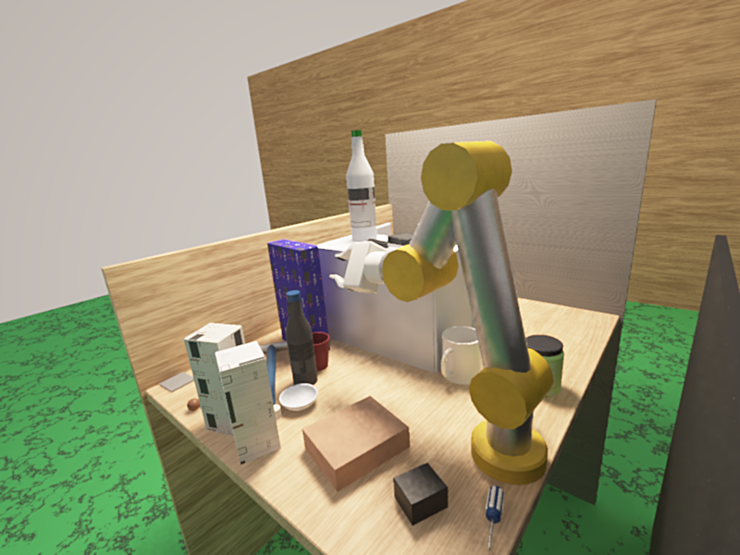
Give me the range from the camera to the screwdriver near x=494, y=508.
Estimated at 0.52 m.
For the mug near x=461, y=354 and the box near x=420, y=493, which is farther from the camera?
The mug, by depth.
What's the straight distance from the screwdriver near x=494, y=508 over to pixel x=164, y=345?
Roughly 0.82 m in a straight line.
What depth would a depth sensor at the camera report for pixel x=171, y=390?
0.89 m or so.
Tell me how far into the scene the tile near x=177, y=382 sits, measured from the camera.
The depth is 0.93 m.
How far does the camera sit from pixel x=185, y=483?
Its depth is about 1.03 m.
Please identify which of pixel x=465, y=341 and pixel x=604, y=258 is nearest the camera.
The nearer one is pixel x=465, y=341.
